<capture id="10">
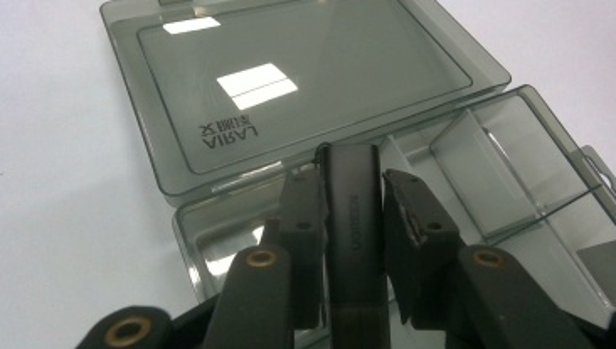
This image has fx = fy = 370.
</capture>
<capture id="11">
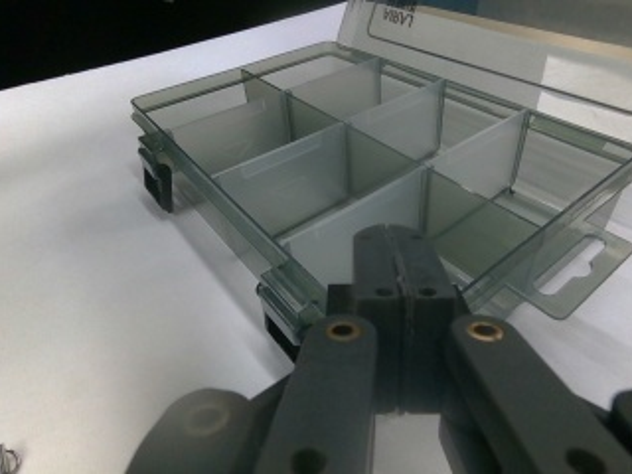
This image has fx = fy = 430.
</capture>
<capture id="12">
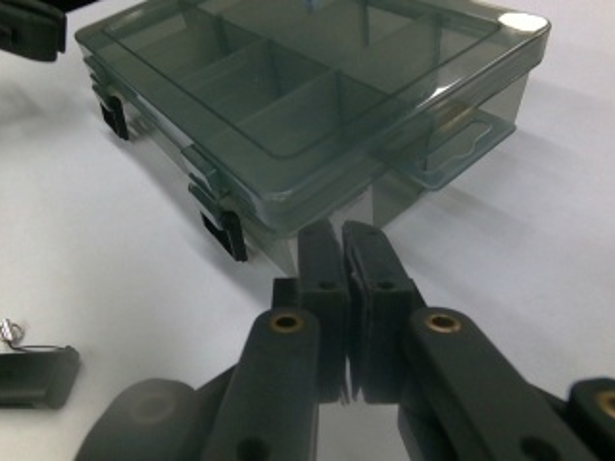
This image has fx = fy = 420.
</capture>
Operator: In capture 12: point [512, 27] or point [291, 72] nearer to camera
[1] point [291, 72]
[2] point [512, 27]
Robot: [2] point [512, 27]
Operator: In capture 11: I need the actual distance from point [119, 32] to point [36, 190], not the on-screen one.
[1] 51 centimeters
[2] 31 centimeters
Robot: [1] 51 centimeters
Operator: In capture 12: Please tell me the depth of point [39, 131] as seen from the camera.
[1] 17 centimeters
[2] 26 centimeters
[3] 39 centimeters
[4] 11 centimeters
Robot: [2] 26 centimeters
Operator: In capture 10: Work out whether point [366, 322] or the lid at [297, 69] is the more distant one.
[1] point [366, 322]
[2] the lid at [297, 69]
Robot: [2] the lid at [297, 69]
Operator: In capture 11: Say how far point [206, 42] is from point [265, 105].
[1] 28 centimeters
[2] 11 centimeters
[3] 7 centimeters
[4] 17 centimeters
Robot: [1] 28 centimeters
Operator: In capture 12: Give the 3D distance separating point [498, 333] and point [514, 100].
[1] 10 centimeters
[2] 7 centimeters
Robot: [1] 10 centimeters
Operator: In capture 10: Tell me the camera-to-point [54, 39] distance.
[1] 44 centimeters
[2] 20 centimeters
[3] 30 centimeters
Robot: [2] 20 centimeters
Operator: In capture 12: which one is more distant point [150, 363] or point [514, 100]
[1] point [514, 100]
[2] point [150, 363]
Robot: [1] point [514, 100]
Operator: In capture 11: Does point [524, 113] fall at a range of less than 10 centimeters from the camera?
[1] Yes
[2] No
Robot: [2] No
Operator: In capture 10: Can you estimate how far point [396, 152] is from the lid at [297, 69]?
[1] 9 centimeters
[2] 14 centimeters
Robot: [1] 9 centimeters
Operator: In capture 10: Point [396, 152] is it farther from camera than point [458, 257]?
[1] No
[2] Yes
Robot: [2] Yes
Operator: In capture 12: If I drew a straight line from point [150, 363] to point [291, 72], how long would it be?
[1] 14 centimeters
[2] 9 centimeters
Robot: [1] 14 centimeters
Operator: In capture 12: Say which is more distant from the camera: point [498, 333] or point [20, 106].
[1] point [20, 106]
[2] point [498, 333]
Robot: [1] point [20, 106]
